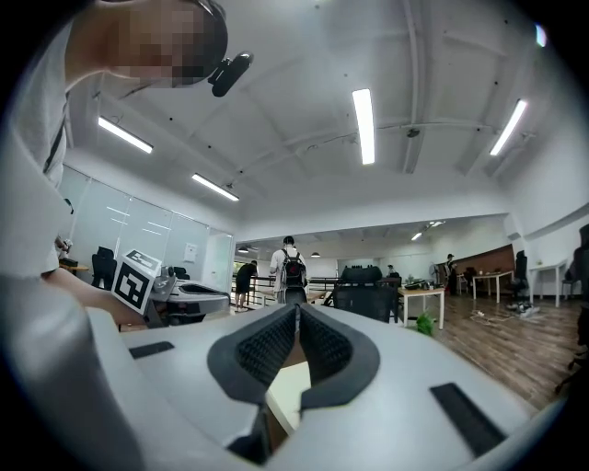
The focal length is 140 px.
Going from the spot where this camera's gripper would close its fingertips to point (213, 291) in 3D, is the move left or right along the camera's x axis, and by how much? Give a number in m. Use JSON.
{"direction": "left", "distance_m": 0.159}

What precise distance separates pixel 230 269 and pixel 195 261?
4.089 ft

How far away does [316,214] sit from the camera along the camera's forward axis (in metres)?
3.468

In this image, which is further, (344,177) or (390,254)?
(390,254)

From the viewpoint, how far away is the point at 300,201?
149.39 inches

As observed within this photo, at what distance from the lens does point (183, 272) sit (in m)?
2.772

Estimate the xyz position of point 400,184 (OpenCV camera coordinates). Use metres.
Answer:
(2.351, -1.181, 2.653)

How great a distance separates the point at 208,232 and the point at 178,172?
193.4cm

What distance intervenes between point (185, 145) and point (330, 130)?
10.077 ft

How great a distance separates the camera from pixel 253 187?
3.908m

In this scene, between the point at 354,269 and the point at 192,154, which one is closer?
the point at 354,269

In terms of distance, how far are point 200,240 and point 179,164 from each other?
217.4 cm

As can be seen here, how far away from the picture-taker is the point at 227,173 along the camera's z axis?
3.241 meters

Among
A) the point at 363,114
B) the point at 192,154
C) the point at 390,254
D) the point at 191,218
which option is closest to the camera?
the point at 363,114

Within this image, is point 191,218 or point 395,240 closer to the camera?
point 191,218

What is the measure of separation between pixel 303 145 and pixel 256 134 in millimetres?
1027

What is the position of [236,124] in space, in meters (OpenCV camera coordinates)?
(-1.201, -2.184, 2.160)

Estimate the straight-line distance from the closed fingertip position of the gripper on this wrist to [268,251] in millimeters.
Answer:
5281

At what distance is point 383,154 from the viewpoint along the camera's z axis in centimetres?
251.3

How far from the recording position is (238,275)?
369.2cm

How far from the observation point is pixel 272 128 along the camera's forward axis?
7.542 ft

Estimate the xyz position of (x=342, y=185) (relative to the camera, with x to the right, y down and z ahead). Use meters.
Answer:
(1.138, -1.291, 3.338)

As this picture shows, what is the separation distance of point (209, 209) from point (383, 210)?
15.507ft

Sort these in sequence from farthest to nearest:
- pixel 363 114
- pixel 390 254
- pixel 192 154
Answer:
pixel 390 254 > pixel 192 154 > pixel 363 114

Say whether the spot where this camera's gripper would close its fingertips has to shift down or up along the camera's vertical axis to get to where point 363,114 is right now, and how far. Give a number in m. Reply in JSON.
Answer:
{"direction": "up", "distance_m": 1.442}

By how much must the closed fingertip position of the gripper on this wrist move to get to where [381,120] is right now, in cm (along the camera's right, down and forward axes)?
(146.6, -208.8, 168.4)

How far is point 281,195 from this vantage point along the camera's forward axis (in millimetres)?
4183
